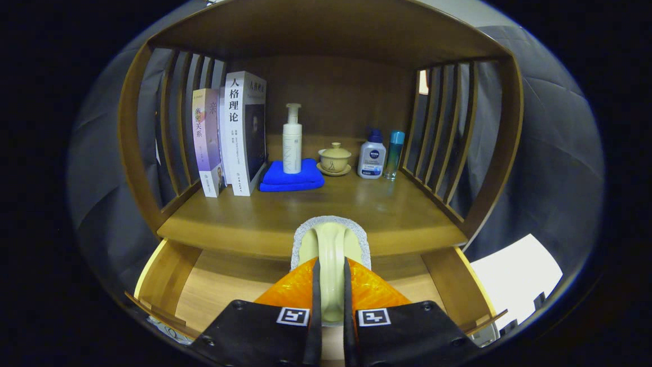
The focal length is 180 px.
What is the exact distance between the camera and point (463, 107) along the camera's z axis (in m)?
0.249

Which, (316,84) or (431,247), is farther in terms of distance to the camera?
(316,84)

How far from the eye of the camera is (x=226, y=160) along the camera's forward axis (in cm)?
33.0

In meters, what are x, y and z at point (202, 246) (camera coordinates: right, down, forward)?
(-0.179, 0.101, 0.205)

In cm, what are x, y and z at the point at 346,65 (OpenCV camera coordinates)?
(4.6, -35.4, 38.4)

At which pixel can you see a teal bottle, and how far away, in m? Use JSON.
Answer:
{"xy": [393, 154], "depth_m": 0.423}

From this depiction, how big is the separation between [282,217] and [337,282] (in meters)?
0.183

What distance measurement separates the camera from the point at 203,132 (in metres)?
0.257

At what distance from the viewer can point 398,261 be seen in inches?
12.83

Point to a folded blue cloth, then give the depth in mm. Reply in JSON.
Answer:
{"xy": [292, 177], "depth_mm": 371}

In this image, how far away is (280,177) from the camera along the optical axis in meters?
0.367

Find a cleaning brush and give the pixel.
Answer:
(331, 238)

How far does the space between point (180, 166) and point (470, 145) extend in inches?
44.09

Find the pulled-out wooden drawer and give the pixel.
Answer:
(164, 275)

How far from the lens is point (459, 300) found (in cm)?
17.4

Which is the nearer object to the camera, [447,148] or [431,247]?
[431,247]

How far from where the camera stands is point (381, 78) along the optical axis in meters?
0.403

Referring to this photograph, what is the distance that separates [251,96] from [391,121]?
36.7 centimetres

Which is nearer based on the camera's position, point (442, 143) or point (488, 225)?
point (442, 143)

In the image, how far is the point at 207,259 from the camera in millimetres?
301

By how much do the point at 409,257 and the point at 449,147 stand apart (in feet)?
0.890

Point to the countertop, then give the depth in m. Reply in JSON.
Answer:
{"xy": [243, 221], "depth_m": 0.267}

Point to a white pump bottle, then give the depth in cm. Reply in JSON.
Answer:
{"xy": [292, 140], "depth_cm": 38.1}
